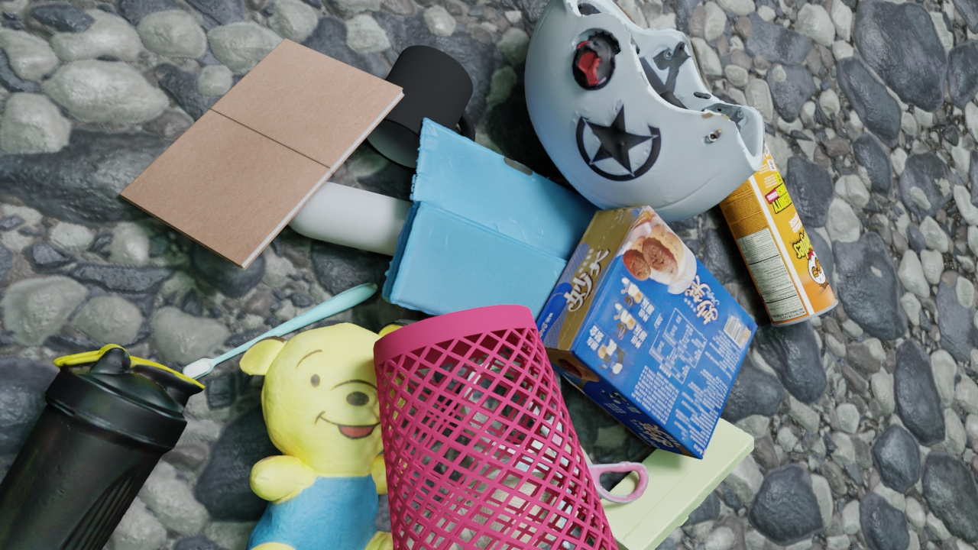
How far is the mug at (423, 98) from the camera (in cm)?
67.1
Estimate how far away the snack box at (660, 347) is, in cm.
66.4
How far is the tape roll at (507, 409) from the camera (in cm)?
65.5
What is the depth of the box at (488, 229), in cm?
64.2
